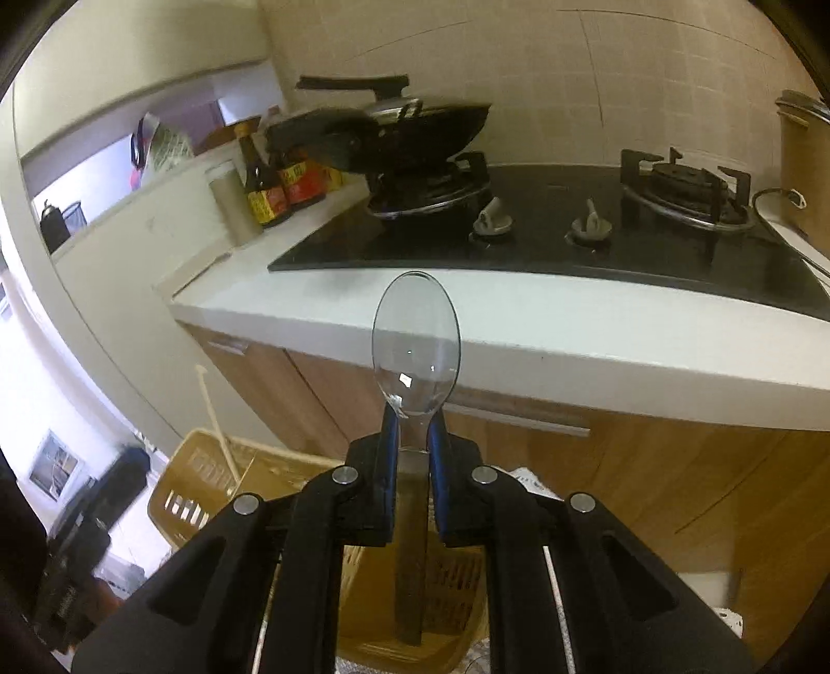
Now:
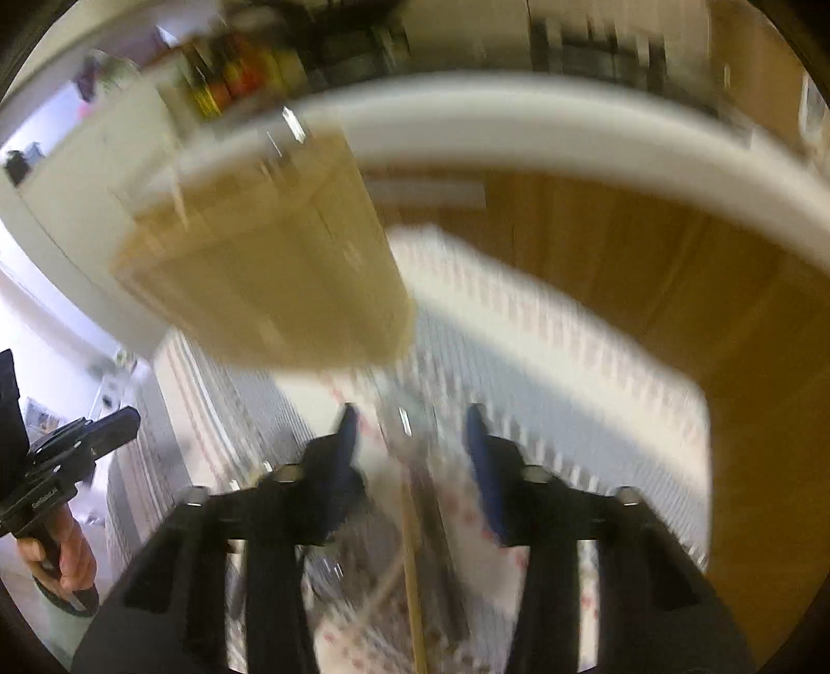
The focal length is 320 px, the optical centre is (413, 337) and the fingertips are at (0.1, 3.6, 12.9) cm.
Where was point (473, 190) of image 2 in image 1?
[573, 422]
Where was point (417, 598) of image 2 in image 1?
out of view
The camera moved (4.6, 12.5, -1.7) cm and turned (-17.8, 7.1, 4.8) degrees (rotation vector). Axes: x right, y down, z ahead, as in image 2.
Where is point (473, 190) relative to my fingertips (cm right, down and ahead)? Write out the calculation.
Match in image 1: (573, 422)
Lens distortion: too large to triangulate
Estimated depth: about 27.7 cm
Right of the camera: about 5.7 cm
Down from the camera: about -13.9 cm
From the fingertips = (right, down, depth) - fingertips = (5.7, -13.9, 27.7) - (0.1, 3.6, 12.9) = (5.6, -17.5, 14.8) cm
Between the fingers? no
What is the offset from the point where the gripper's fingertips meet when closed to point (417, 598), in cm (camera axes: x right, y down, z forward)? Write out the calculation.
Match in image 1: out of view, so can't triangulate
Estimated depth: about 13.7 cm
Right of the camera: about 0.3 cm
Down from the camera: about 14.9 cm
From the fingertips = (right, down, depth) - fingertips = (0.3, 14.9, 13.7) - (0.1, 3.6, 12.9) = (0.2, 11.3, 0.8) cm
Between the fingers? no
